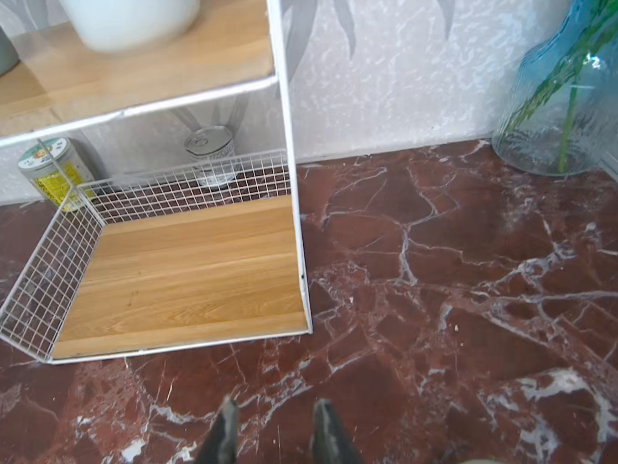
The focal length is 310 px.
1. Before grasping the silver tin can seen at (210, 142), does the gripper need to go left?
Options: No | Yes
Yes
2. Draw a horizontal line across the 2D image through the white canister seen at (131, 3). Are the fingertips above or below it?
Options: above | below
below
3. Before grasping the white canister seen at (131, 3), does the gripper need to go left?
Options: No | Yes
Yes
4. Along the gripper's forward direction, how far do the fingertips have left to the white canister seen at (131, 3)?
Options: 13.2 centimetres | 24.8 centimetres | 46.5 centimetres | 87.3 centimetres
13.2 centimetres
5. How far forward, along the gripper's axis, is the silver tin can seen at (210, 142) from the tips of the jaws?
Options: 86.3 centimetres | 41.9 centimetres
41.9 centimetres
